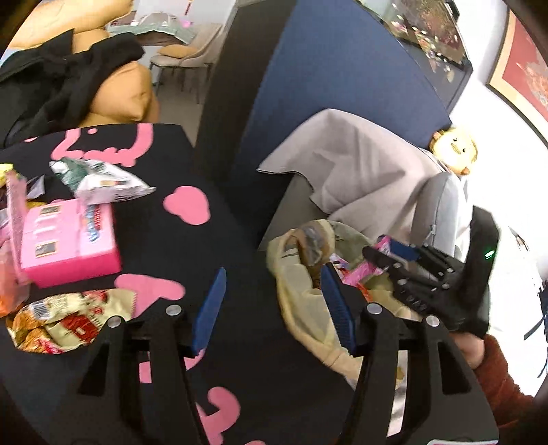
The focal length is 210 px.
Question: Which sits further from the lens, the silver wrapper near x=103, y=181 or the yellowish liner near x=298, y=308? Use a full sentence.
Answer: Comparing the yellowish liner near x=298, y=308 with the silver wrapper near x=103, y=181, the object at greater depth is the yellowish liner.

Question: In terms of distance to the camera, which is greater: the spot at pixel x=326, y=58 or the spot at pixel x=219, y=284? Use a full sentence.
Answer: In terms of distance to the camera, between the spot at pixel x=326, y=58 and the spot at pixel x=219, y=284 the larger belongs to the spot at pixel x=326, y=58.

Question: Check: the spot at pixel x=145, y=83 nearer than 7 in to camera?
Answer: no

